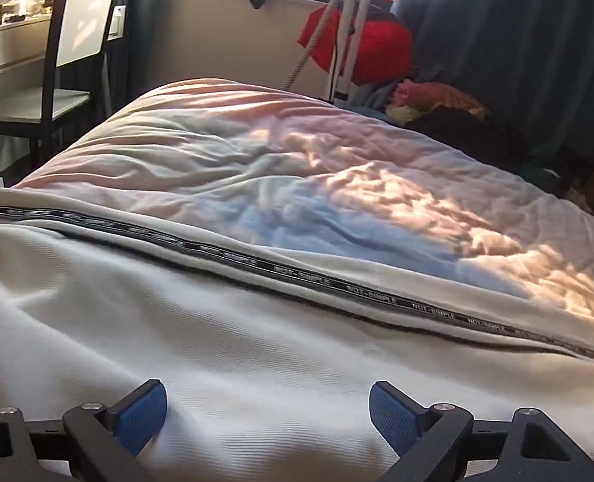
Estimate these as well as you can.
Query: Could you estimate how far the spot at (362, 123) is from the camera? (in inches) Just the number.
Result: 26.4
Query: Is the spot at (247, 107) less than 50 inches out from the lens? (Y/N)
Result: Y
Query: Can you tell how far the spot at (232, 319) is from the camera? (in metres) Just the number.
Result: 0.237
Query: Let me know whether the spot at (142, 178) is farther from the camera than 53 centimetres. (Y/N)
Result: N
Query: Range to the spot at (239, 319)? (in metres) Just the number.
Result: 0.239
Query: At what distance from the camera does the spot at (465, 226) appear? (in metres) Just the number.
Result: 0.504
